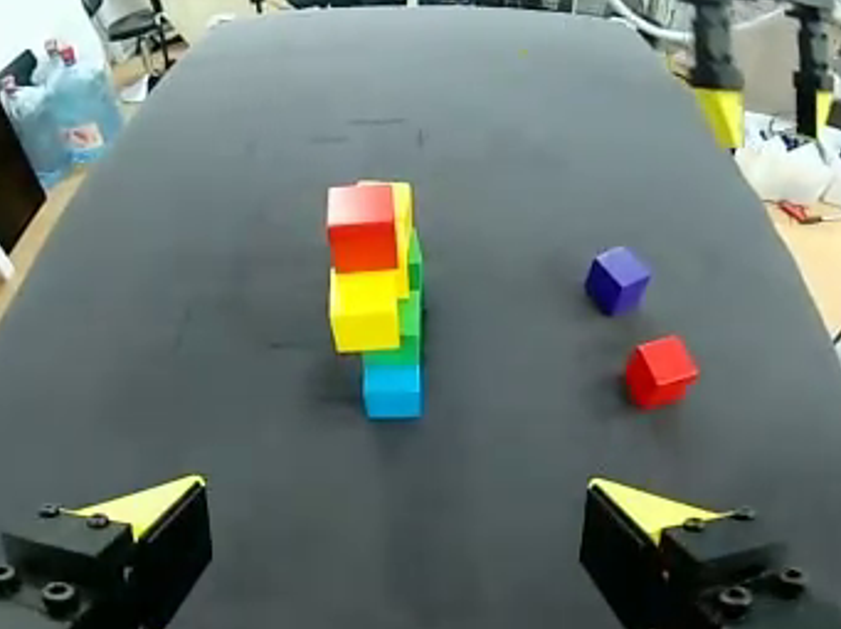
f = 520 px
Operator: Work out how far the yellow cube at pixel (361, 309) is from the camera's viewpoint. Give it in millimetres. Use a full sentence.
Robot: The distance from the camera to the yellow cube at pixel (361, 309) is 231mm.
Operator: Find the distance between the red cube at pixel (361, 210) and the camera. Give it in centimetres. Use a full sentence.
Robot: In camera coordinates, the red cube at pixel (361, 210) has a depth of 22.9cm.
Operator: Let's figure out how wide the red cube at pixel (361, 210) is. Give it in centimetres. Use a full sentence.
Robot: The width across the red cube at pixel (361, 210) works out to 2.9cm.
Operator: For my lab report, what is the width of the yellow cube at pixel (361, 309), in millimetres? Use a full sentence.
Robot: The real-world width of the yellow cube at pixel (361, 309) is close to 30mm.
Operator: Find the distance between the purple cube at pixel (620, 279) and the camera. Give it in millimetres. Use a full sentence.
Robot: The purple cube at pixel (620, 279) is at a depth of 314mm.
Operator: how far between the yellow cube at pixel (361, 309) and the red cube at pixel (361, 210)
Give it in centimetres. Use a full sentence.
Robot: Going straight from the yellow cube at pixel (361, 309) to the red cube at pixel (361, 210) covers 4.4cm.
